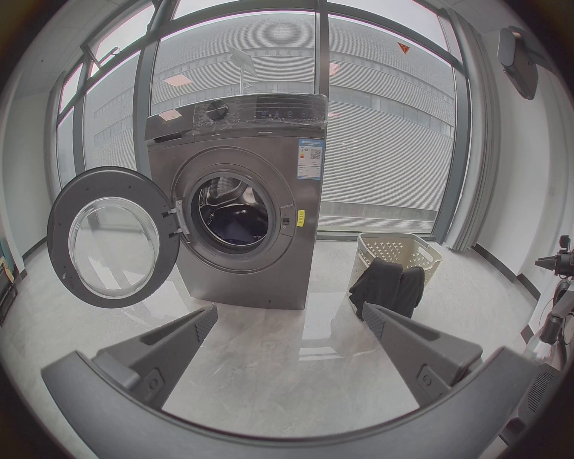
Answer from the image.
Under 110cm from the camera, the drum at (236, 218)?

Yes

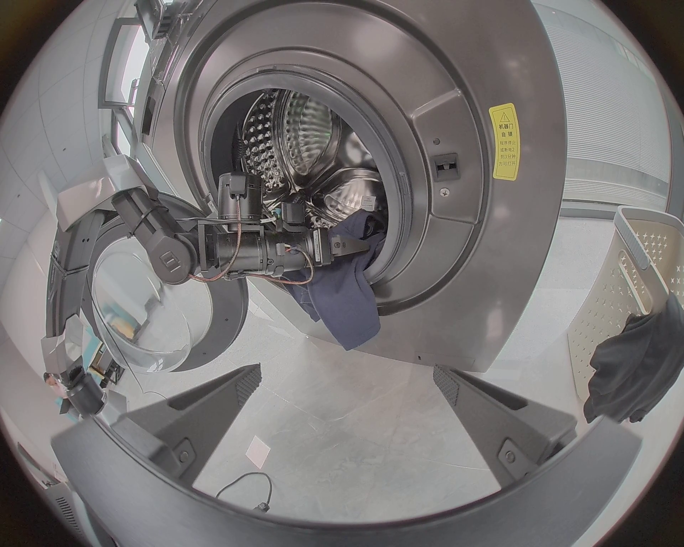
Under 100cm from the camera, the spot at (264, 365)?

Yes

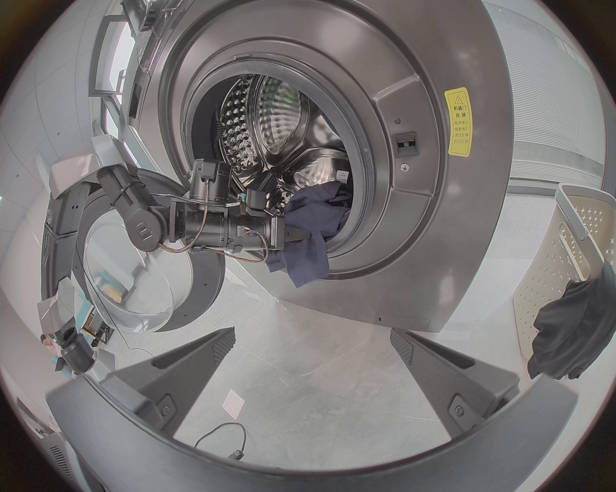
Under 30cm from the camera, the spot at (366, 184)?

Yes

